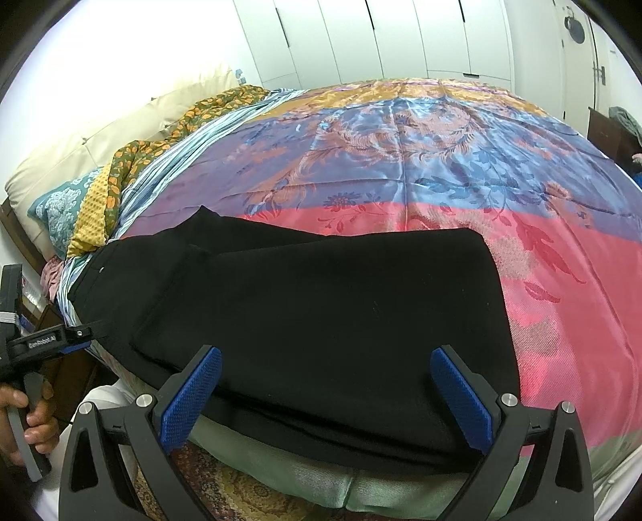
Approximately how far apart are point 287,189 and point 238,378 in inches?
11.87

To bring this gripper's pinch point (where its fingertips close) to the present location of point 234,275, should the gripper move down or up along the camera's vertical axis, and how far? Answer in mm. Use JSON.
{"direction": "up", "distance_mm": 36}

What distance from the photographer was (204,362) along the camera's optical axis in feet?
0.31

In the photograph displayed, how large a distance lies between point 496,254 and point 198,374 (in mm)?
244

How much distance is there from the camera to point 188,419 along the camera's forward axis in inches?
2.83

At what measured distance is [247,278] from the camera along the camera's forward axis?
0.20m

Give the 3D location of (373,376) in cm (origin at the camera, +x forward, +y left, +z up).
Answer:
(12.6, -2.7, -5.5)

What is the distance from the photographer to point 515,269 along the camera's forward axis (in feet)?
0.57

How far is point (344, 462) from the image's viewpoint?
10.4 cm

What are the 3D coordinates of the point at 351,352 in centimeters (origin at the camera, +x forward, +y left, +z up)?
(14.1, -1.6, -4.5)

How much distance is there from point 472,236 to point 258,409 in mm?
195

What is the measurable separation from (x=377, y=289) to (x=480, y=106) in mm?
783

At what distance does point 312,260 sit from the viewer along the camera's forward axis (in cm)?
19.5

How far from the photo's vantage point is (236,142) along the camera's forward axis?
26.51 inches

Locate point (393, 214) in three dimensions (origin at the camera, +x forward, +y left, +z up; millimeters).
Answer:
(268, -77, 69)

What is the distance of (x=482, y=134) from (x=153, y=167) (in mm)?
974

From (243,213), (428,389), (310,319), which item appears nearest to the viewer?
(428,389)

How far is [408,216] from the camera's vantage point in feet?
0.85

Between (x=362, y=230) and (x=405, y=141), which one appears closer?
(x=362, y=230)

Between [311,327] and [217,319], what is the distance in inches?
3.08

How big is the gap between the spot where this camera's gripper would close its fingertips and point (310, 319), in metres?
0.04

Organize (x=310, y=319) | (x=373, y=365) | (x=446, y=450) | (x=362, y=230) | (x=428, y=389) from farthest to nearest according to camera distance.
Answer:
(x=362, y=230), (x=310, y=319), (x=373, y=365), (x=428, y=389), (x=446, y=450)

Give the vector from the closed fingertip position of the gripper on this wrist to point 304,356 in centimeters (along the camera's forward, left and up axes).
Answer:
(1.6, 1.3, -1.3)

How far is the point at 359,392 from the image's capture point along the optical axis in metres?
0.12

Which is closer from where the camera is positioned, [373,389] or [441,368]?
[441,368]

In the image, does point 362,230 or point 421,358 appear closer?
point 421,358

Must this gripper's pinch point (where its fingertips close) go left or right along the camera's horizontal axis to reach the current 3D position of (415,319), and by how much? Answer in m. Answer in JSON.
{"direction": "right", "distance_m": 0.055}
